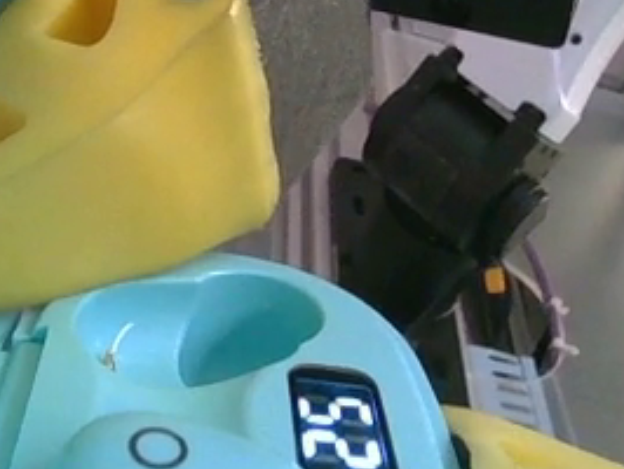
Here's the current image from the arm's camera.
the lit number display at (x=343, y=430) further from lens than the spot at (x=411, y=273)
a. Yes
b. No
b
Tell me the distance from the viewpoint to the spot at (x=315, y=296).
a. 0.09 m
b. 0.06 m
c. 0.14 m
a
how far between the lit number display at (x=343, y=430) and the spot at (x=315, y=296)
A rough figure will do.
0.02 m
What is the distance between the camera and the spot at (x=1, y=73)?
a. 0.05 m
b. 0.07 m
b
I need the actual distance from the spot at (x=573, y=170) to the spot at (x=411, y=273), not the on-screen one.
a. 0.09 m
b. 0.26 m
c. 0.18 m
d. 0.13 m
b
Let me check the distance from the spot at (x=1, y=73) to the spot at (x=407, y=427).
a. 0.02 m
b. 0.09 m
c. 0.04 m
c
